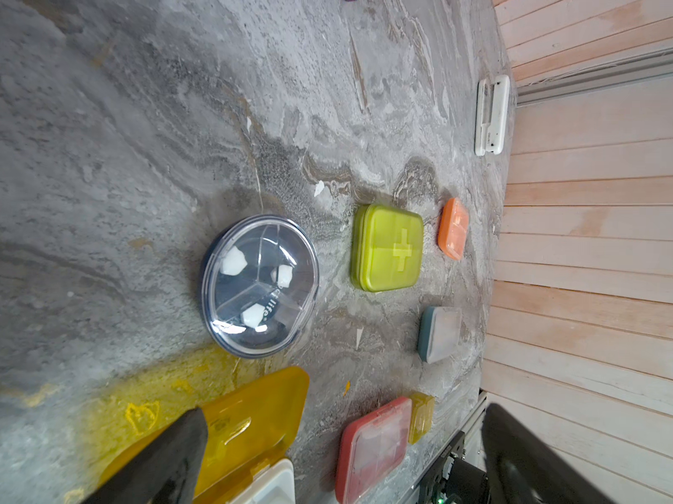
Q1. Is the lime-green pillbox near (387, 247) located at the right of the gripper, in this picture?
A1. yes

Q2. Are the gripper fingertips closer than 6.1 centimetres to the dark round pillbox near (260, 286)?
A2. no

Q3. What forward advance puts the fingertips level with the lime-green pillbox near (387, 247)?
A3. 0.154 metres

